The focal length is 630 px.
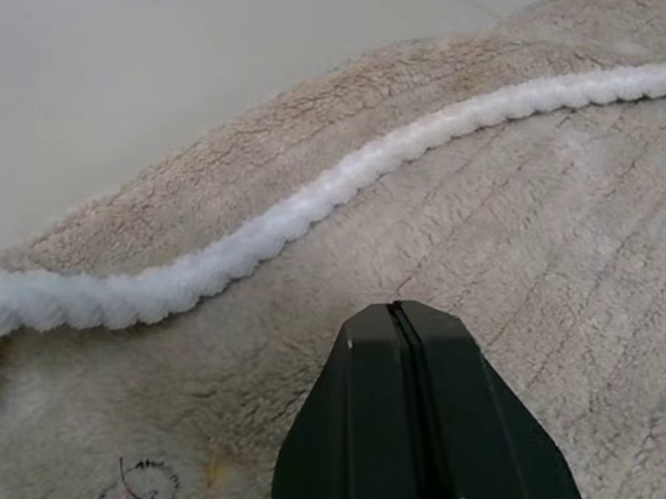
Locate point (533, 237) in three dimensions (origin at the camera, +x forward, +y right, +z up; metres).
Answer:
(0.138, 0.044, 0.003)

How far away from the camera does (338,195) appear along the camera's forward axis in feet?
0.459

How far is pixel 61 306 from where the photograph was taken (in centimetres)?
9.3

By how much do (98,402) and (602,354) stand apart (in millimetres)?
93

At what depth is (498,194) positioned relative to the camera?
0.478ft

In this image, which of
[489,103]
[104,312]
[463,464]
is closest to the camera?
[463,464]

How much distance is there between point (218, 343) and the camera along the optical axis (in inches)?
4.52

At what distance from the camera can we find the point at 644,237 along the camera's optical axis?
0.463ft

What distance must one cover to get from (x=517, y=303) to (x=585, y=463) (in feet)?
0.108

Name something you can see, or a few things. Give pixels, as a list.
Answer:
- white cord (341,186)

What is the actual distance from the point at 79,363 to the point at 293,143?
6.5 cm

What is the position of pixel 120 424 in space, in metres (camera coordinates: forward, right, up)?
(0.105, -0.036, -0.030)

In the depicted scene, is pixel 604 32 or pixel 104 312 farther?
pixel 604 32

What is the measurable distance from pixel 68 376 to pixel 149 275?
0.023 metres

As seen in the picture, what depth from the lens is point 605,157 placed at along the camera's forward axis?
0.158 metres

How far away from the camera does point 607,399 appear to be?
11.4cm

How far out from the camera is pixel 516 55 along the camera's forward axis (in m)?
0.171

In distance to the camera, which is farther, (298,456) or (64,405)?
(64,405)
